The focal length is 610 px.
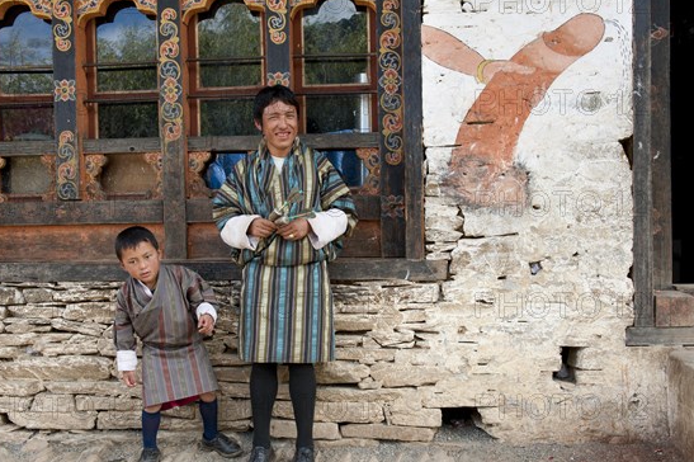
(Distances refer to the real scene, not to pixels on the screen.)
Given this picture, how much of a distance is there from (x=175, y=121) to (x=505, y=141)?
1.77 metres

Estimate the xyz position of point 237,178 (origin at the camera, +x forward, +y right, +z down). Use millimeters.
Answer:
(2917, -519, -250)

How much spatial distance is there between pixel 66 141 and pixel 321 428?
211 cm

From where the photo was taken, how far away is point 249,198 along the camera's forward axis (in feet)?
9.42

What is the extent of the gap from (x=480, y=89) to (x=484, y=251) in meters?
0.83

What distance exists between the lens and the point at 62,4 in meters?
3.40

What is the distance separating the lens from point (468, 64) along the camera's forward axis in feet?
10.3

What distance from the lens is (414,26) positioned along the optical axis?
317 centimetres

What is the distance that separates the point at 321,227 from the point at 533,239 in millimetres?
1159

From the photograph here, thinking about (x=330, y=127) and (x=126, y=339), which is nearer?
(x=126, y=339)

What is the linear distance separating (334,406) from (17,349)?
5.91ft

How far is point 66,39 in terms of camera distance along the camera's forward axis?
11.2ft

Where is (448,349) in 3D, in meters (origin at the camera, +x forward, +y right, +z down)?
(3.18, 0.53, 0.62)

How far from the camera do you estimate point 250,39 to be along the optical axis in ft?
11.4

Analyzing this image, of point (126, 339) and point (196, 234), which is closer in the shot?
point (126, 339)

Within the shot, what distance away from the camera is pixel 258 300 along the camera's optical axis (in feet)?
9.24

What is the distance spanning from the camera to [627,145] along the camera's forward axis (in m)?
3.19

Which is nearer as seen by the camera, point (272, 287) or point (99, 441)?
point (272, 287)

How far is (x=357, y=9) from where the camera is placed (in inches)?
134

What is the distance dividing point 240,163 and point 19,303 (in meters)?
1.58

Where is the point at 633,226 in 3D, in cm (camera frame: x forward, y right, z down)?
(315, 147, -2)
